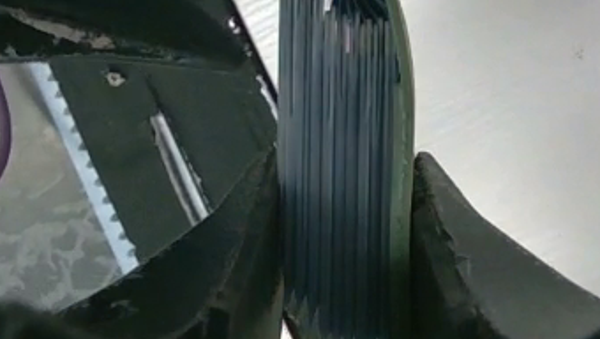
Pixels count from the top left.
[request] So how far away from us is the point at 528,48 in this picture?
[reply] 34.5 cm
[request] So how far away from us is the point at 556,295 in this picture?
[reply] 8.1 cm
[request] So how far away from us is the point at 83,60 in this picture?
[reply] 42.8 cm
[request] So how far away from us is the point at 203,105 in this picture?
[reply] 41.0 cm
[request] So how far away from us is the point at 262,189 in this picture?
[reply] 12.2 cm
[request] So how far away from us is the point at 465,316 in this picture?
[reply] 7.4 cm
